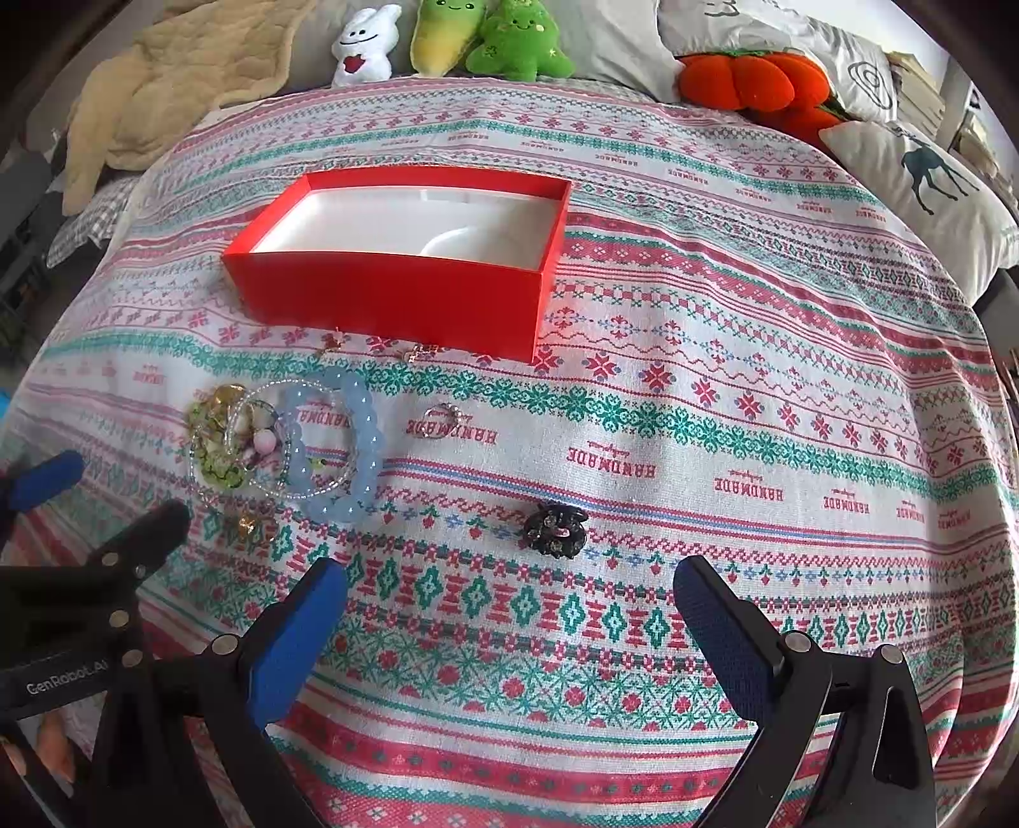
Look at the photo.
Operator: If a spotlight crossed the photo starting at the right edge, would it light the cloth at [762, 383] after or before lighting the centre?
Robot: before
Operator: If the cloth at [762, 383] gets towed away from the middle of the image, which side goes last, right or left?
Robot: left
